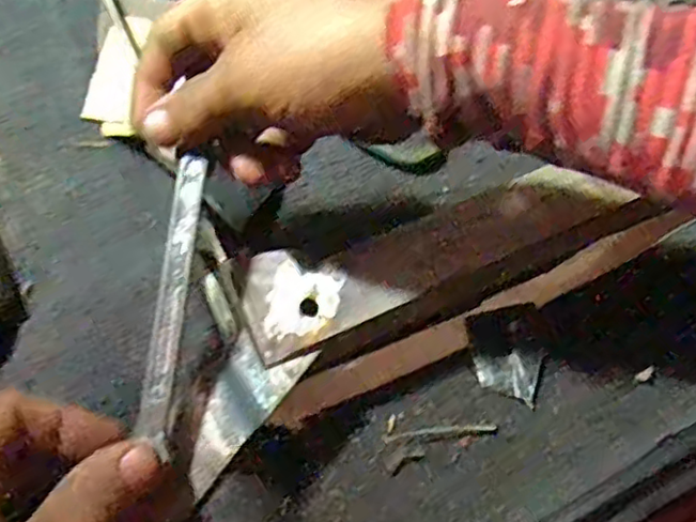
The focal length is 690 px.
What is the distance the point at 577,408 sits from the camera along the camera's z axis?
0.34 m

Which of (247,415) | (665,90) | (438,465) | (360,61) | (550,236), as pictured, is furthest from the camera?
(550,236)

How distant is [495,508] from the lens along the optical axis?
0.32m

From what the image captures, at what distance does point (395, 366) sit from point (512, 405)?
0.06 meters

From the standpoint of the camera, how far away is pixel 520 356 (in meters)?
0.36

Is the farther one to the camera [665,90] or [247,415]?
[247,415]

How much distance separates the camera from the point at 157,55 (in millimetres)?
298

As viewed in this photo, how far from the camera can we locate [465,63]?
233 millimetres

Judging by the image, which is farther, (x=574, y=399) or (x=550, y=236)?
(x=550, y=236)

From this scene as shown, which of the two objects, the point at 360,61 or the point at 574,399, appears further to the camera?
the point at 574,399

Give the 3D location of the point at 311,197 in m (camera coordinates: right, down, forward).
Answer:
(-0.022, -0.039, 0.426)

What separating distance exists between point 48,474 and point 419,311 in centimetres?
20.7

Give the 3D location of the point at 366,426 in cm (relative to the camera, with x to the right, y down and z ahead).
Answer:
(0.9, 8.3, 34.8)

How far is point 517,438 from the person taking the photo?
0.34 meters

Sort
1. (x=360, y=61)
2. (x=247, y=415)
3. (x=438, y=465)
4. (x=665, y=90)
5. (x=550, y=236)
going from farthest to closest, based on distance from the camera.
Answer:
1. (x=550, y=236)
2. (x=438, y=465)
3. (x=247, y=415)
4. (x=360, y=61)
5. (x=665, y=90)

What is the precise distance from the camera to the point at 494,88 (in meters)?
0.23

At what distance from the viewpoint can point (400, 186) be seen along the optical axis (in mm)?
419

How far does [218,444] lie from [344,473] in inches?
2.89

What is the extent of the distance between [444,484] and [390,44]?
20.6cm

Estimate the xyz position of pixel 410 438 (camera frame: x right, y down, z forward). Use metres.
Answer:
(0.031, 0.088, 0.345)

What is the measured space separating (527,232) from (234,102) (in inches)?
7.60

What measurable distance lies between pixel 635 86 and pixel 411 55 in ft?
0.24

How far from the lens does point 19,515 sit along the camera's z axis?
219 millimetres
